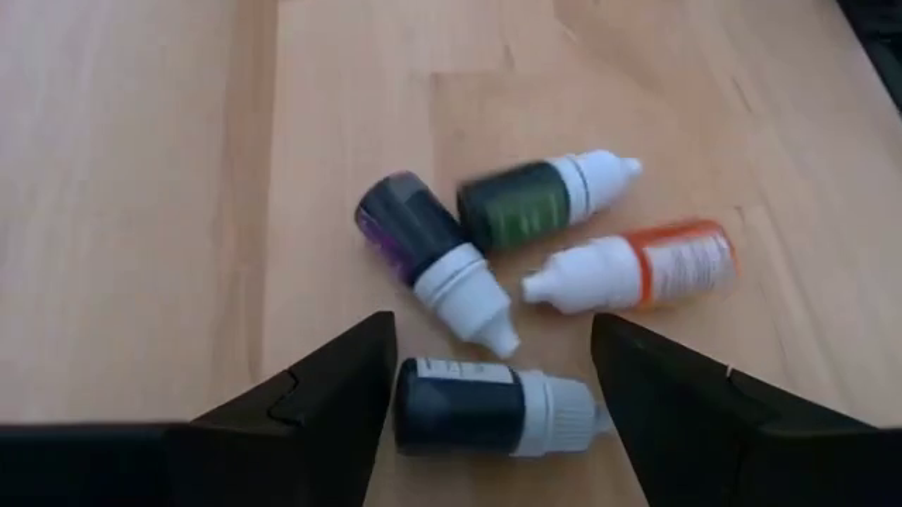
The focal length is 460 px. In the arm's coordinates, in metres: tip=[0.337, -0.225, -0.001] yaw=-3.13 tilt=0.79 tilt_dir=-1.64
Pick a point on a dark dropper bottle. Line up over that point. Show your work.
Dark dropper bottle: pixel (492, 410)
Where the gripper would land: (496, 337)
Offset right in the image ≈ -0.003 m
Offset up in the image ≈ -0.019 m
Image right, in the arm's axes = (cos(yaw), sin(yaw)) = (cos(-3.13), sin(-3.13)) = (-1.000, -0.012)
Image up, in the arm's axes = (-sin(yaw), cos(yaw)) = (0.012, -1.000)
Move = offset right · image right + offset up · image up = -0.003 · (-1.000, -0.012) + (-0.019) · (0.012, -1.000) = (0.003, 0.019) m
New position = tip + move = (0.337, -0.225) + (0.003, 0.019) = (0.340, -0.206) m
Length of the move = √(0.003² + 0.019²) = 0.019 m
Lined up before moving (within 0.02 m)? 0.019 < 0.02, so yes
